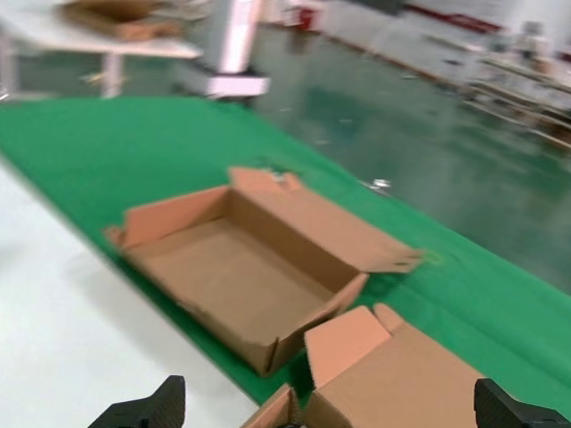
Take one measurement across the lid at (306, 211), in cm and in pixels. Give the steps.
True span ≈ 31.0 cm
Opposite edges: (234, 168), (406, 271)
Apparent span = √((406 - 234)² + (271 - 168)²) = 200 px
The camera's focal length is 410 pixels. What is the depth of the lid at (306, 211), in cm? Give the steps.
Depth = focal length × true span / apparent span = 410 × 31.0 / 200 = 63.5 cm
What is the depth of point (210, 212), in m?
0.587
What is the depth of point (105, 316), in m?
0.402
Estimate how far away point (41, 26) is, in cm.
123.7
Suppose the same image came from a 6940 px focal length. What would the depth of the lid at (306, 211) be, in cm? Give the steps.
Depth = focal length × true span / apparent span = 6940 × 31.0 / 200 = 1075.7 cm
